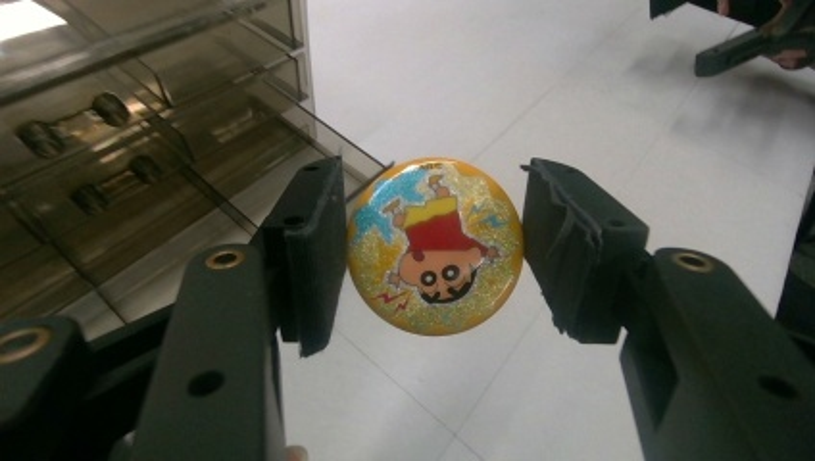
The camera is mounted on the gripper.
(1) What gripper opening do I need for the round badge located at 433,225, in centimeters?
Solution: 4.0
